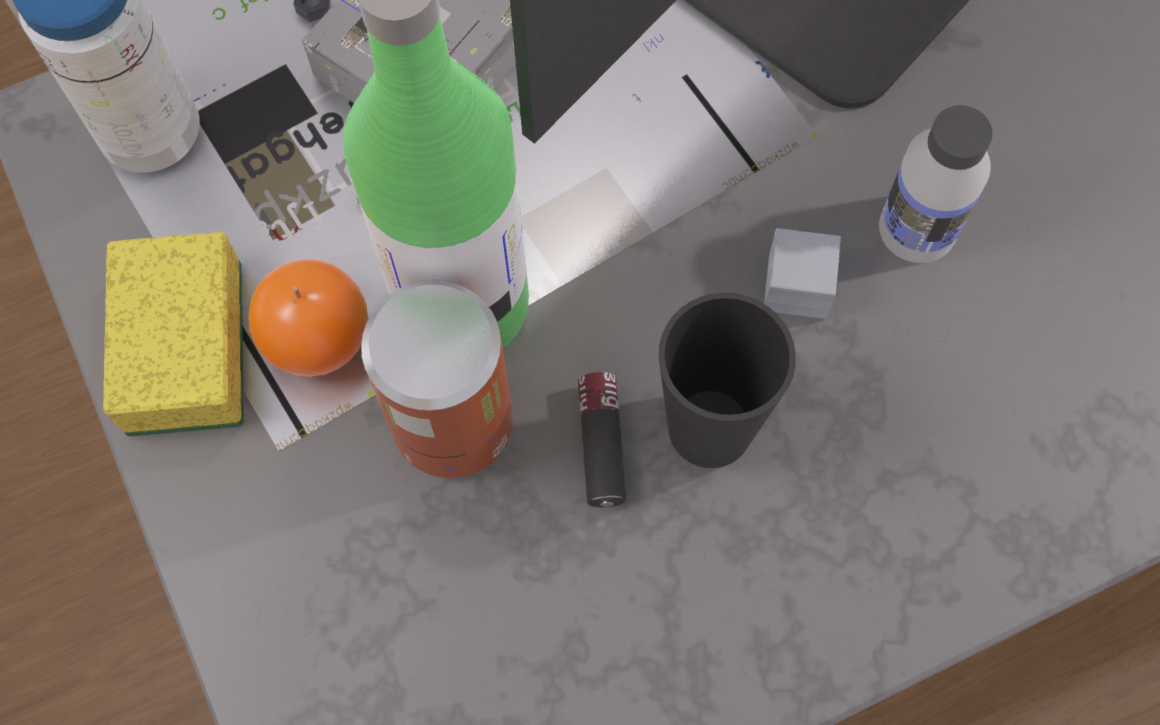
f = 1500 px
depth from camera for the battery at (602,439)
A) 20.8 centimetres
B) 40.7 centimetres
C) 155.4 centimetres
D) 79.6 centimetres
D

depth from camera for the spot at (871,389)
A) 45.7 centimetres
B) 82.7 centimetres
B

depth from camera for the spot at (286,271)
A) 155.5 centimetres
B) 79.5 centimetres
B

